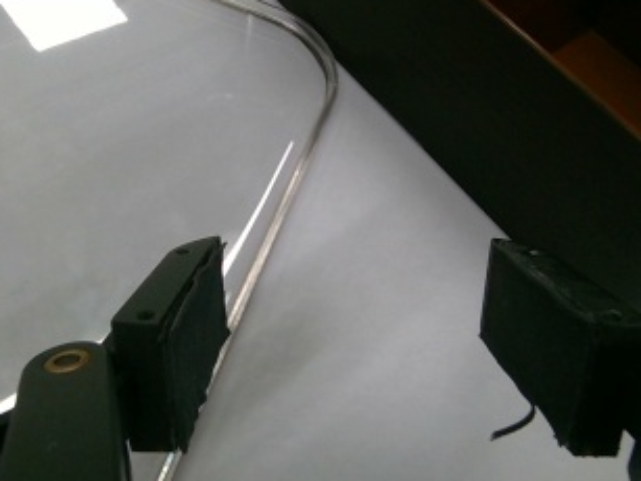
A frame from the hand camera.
From the camera's point of view, is the spot at pixel column 272, row 283 or the spot at pixel column 635, row 122 farther away? Use a full sentence.
Depth comparison of the spot at pixel column 635, row 122 and the spot at pixel column 272, row 283: the farther is the spot at pixel column 635, row 122.
How far back from the spot at pixel column 631, row 285 is the spot at pixel column 422, row 149 along the optical axis? Use a full sentence.
The front-to-back separation from the spot at pixel column 631, row 285 back to the spot at pixel column 422, row 149 is 4.3 cm.
what depth is the spot at pixel column 59, row 298 at
Use a full sentence.
Looking through the camera, the spot at pixel column 59, row 298 is about 14.4 cm away.
The spot at pixel column 307, row 272 or the spot at pixel column 533, row 61: which one is farther away from the camera? Use a full sentence.
Of the spot at pixel column 307, row 272 and the spot at pixel column 533, row 61, the more distant from the viewpoint is the spot at pixel column 307, row 272.
Can you measure the spot at pixel column 635, row 122 to the spot at pixel column 272, row 283? Use a full sentence.
As the crow flies, the spot at pixel column 635, row 122 to the spot at pixel column 272, row 283 is 18.8 cm.
If I drew a straight line from the spot at pixel column 533, row 61 to the spot at pixel column 422, row 149, how long would it be? Use a full sentence.
A straight line from the spot at pixel column 533, row 61 to the spot at pixel column 422, row 149 would be 6.4 cm long.
